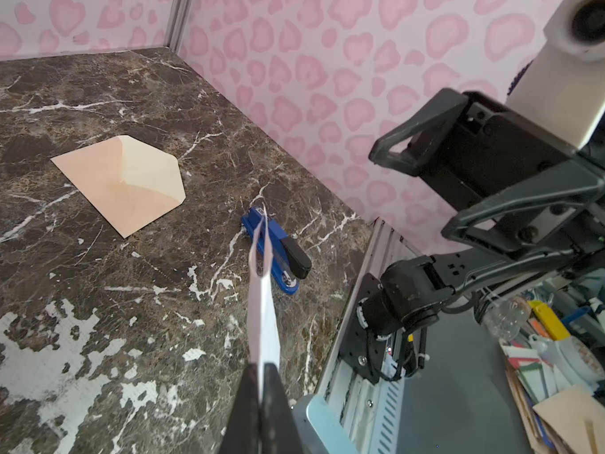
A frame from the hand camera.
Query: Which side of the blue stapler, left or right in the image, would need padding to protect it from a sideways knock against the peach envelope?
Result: left
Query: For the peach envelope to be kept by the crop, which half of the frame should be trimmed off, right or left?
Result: right
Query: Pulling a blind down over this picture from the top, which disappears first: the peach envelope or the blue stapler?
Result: the peach envelope
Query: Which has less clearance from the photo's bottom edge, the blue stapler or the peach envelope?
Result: the blue stapler
